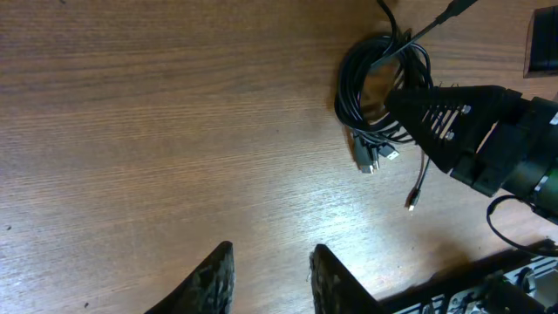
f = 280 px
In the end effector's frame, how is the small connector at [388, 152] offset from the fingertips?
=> 11.5 centimeters right, then 5.4 centimeters down, then 20.1 centimeters forward
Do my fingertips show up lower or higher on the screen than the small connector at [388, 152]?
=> lower
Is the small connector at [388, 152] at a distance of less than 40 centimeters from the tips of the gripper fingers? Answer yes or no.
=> yes
